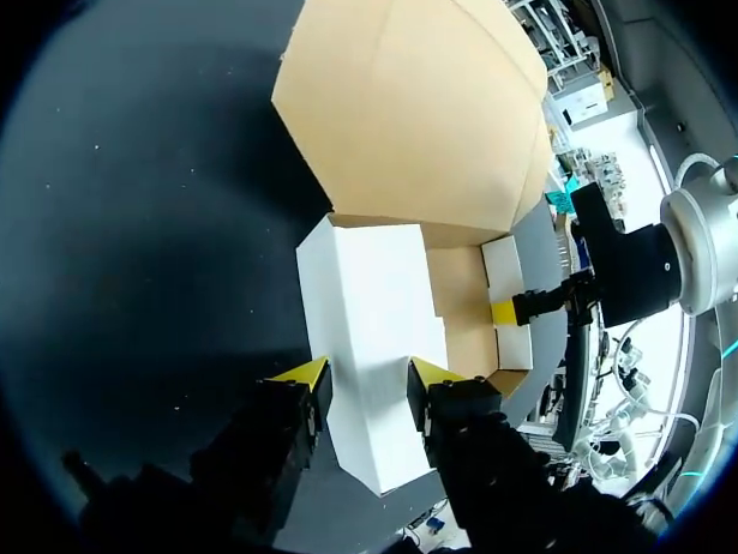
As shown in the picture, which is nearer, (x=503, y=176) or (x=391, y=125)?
(x=391, y=125)

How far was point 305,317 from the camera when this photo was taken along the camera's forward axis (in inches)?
5.13

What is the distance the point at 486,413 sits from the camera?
0.07 meters

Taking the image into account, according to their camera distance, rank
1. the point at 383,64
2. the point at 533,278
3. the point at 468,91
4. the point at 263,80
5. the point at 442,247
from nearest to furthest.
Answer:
the point at 383,64 → the point at 468,91 → the point at 263,80 → the point at 442,247 → the point at 533,278

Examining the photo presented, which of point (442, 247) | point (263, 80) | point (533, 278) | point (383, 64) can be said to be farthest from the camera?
point (533, 278)

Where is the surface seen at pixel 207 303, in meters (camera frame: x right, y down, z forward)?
(-0.076, 0.013, 0.102)

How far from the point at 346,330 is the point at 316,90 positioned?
94mm

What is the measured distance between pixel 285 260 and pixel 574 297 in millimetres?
210

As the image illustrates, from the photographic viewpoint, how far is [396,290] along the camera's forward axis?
112 mm

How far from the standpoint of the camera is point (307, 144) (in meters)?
0.08

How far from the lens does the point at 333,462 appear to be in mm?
122

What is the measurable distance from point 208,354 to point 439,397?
0.333 feet

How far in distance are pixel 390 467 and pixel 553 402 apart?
11.352 ft

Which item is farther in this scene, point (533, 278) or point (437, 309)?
point (533, 278)

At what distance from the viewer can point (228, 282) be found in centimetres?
11.0

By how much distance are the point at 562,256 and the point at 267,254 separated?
1.20m

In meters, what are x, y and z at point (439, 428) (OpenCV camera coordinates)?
(0.021, 0.046, 0.065)

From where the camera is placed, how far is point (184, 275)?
0.317 feet

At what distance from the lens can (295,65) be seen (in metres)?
0.06

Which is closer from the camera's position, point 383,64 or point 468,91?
point 383,64

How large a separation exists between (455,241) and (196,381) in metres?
0.20

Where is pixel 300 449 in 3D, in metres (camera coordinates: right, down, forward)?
(-0.021, 0.052, 0.062)

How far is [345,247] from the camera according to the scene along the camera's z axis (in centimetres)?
10.5
